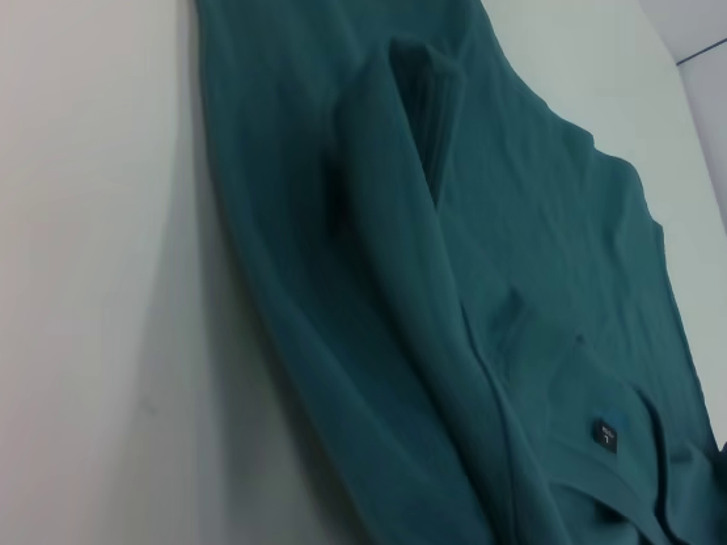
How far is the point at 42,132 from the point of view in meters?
0.206

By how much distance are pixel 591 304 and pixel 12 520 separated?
1.266 ft

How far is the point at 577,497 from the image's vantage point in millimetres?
355

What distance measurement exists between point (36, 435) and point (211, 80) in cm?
13.6

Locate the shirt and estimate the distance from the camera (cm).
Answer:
(489, 300), 36.9 cm

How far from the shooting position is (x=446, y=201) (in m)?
0.375

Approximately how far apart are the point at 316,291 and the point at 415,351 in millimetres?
39

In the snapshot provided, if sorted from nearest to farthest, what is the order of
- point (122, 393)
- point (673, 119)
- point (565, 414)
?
point (122, 393) → point (565, 414) → point (673, 119)

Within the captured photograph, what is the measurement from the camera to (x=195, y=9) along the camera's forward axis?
0.279 metres

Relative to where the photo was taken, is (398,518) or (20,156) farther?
(398,518)

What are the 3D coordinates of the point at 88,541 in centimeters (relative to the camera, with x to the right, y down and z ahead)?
(-6.0, 5.9, 17.6)

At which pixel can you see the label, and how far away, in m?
(605,431), 0.402 m

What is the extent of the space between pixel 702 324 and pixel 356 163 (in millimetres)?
557

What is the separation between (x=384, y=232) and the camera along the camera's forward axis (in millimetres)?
272

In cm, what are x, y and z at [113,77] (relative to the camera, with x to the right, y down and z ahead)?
(-7.2, -5.6, 23.4)

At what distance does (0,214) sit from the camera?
7.40 inches

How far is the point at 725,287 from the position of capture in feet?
2.907

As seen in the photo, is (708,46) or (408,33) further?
(708,46)

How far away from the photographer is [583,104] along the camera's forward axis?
0.655m
